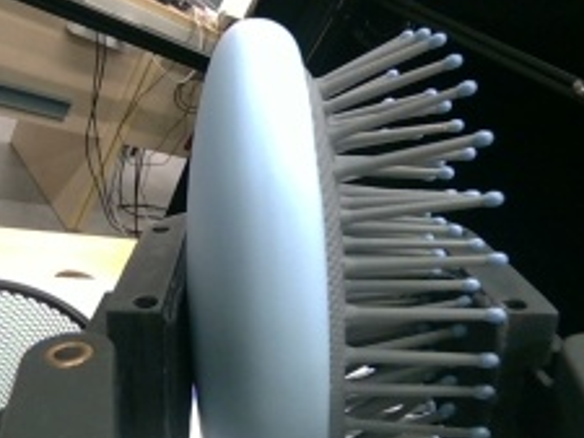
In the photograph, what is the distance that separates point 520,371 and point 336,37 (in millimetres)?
1464

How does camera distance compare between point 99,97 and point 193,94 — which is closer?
point 99,97

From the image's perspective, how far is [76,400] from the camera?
0.199ft

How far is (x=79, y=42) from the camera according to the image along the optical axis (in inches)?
54.92

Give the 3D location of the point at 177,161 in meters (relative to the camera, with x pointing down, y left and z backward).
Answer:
(-0.197, 0.397, -1.929)

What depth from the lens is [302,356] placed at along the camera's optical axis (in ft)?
0.23

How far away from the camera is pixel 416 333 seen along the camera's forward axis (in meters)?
0.09

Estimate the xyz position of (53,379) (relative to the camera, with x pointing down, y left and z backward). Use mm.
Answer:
(19, 28, -64)

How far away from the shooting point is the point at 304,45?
4.729ft

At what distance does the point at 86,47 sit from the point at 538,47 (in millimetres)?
1060

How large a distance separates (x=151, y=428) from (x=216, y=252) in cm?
2.8

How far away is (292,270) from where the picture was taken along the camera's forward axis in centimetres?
7.0

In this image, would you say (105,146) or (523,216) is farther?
(105,146)

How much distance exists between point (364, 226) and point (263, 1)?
4.560ft

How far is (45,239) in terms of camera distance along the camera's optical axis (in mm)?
500

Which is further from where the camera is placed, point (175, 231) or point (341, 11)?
point (341, 11)

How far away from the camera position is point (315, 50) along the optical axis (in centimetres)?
143.7

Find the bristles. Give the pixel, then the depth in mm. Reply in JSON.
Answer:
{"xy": [401, 229], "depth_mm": 98}
